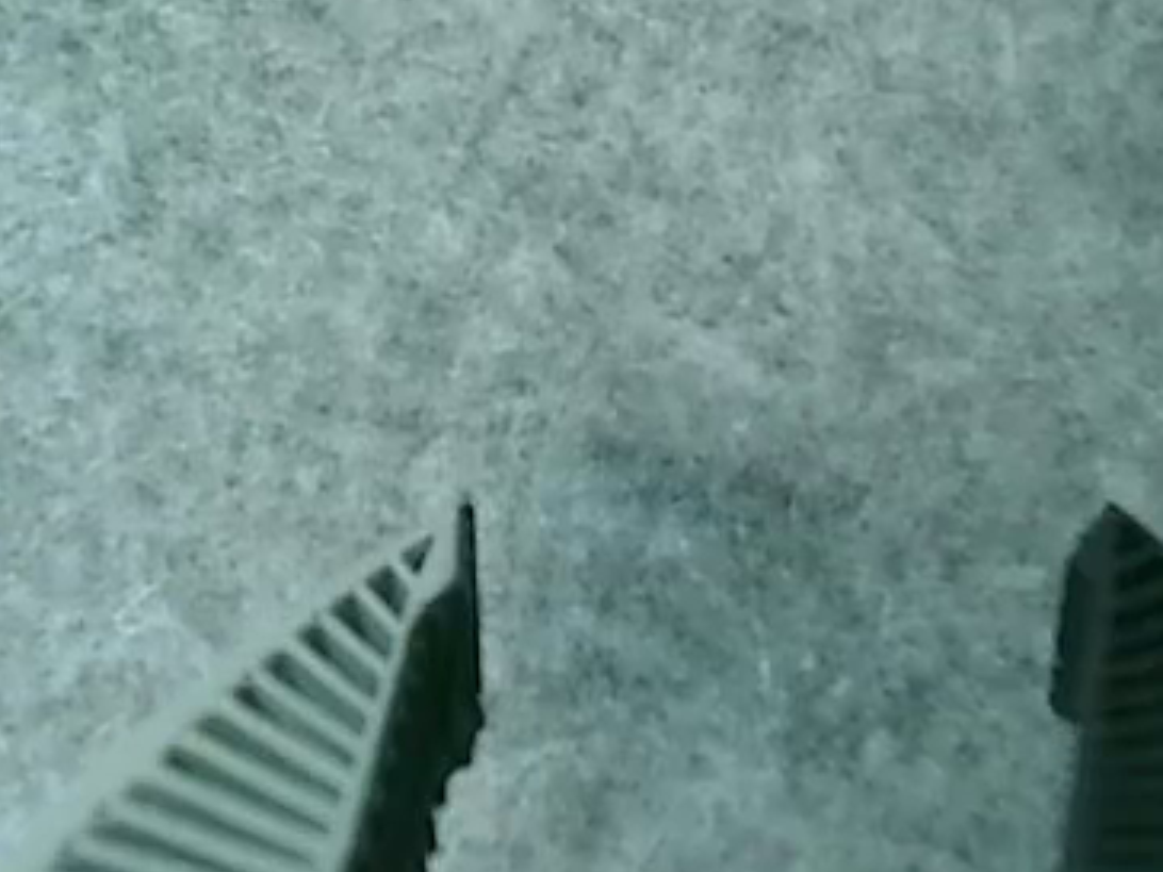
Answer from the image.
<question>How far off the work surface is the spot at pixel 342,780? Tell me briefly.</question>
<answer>Its height is 2.4in.</answer>
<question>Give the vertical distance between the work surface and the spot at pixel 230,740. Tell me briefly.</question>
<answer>Its height is 2.3in.</answer>
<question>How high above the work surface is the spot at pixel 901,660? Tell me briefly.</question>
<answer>It's 0.0in up.</answer>
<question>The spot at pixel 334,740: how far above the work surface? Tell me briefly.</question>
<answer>Its height is 2.3in.</answer>
